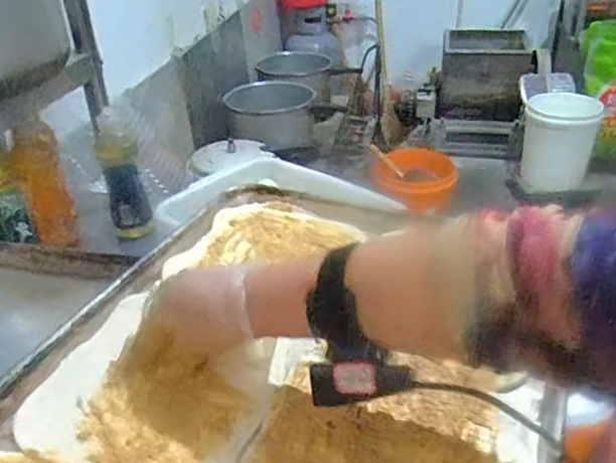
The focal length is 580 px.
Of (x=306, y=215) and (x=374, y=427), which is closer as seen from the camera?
(x=374, y=427)

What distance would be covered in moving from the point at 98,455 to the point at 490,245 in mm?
311

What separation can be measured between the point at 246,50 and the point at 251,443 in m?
2.528

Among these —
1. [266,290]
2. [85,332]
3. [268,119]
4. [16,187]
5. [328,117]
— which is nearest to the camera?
[266,290]

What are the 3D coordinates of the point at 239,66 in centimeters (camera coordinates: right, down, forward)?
(-31.4, -75.0, 266.5)

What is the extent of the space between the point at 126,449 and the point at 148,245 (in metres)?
0.659

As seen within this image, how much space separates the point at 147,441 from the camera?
0.433m

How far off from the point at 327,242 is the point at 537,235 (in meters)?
0.342

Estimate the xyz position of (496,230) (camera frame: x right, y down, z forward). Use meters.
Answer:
(0.108, 0.000, 0.335)

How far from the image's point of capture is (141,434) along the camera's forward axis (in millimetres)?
438

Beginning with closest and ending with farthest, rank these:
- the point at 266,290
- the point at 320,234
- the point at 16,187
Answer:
1. the point at 266,290
2. the point at 320,234
3. the point at 16,187

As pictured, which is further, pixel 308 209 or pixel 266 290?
pixel 308 209

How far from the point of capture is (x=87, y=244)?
3.437 ft

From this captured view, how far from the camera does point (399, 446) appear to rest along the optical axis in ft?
1.379

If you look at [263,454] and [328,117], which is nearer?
[263,454]

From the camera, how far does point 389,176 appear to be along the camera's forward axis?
89.83 inches

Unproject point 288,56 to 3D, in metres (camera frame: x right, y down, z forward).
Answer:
(-0.086, -0.767, 2.568)

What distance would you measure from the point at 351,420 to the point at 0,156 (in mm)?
737

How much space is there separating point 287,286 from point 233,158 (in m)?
1.398

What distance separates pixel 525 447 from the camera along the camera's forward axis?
0.412 m

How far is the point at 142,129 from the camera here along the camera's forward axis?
1.302 meters

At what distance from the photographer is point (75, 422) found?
0.446 metres

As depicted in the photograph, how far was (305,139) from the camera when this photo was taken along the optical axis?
7.704 ft
